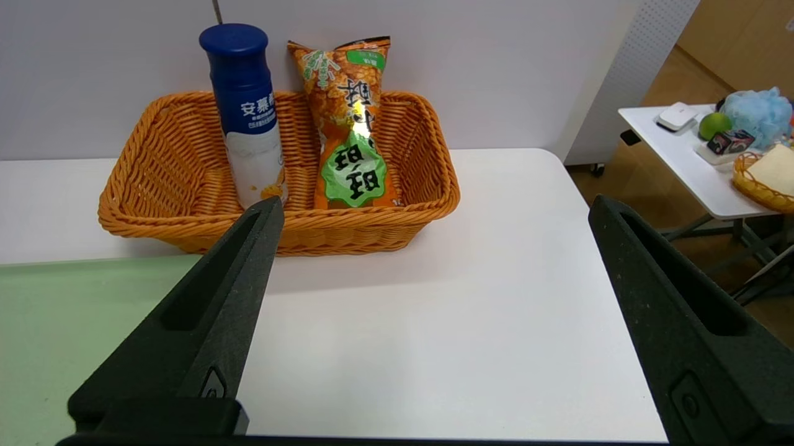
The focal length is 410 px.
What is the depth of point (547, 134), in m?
0.541
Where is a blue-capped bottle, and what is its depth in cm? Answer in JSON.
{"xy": [232, 42], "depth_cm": 29.4}
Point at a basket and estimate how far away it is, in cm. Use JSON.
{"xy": [169, 196], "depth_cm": 39.4}
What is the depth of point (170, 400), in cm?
6.3
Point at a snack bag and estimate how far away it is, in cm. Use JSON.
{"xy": [340, 72], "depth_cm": 37.7}
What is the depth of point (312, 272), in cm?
39.2
